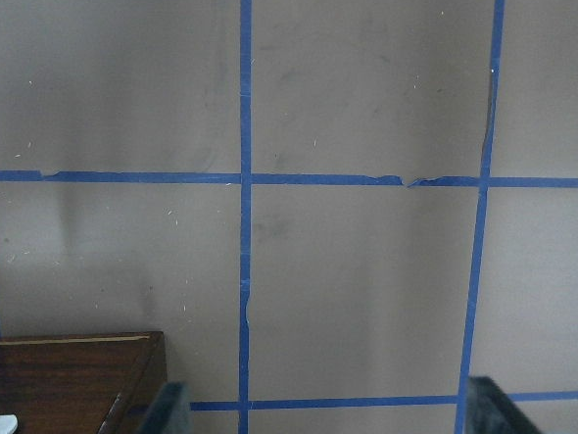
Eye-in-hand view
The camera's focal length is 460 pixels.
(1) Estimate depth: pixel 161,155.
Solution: I'd estimate 42.7 centimetres.
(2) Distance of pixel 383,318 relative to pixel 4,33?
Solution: It comes to 44.5 centimetres.
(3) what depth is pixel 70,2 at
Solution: 39.9 centimetres from the camera.
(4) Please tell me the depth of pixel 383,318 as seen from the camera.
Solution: Roughly 47.3 centimetres from the viewpoint.
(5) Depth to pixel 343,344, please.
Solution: Close to 47.4 centimetres.
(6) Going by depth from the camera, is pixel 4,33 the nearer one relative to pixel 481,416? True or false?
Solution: false
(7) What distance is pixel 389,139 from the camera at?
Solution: About 44.1 centimetres from the camera.
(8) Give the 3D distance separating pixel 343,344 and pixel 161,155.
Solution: My estimate is 26.4 centimetres.
